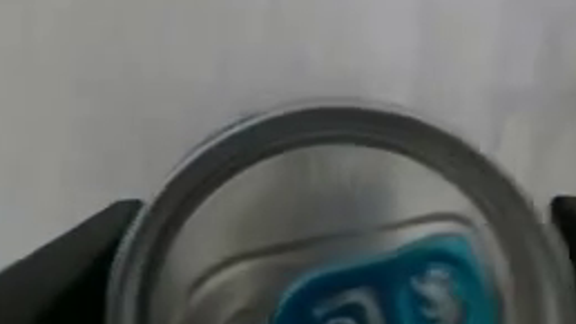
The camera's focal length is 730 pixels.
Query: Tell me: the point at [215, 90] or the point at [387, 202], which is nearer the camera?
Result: The point at [387, 202]
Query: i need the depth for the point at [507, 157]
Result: 21.3 cm
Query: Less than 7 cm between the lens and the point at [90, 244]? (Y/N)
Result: N
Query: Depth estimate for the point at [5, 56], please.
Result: 21.3 cm
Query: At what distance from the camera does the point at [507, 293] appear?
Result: 8.2 cm
